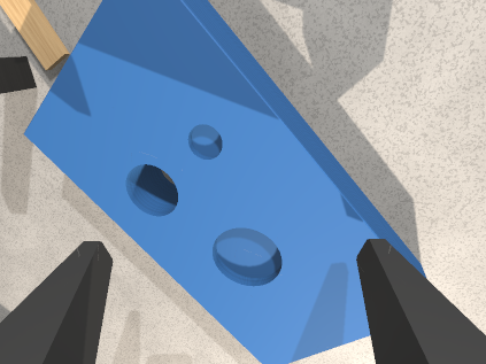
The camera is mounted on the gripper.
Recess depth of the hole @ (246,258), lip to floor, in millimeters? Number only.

7

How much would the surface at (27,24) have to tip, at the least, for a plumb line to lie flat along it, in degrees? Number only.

90

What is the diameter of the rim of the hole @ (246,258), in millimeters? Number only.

36

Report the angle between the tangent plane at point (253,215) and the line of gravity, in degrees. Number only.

90

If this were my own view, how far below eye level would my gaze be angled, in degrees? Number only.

62

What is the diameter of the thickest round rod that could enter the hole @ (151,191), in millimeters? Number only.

28

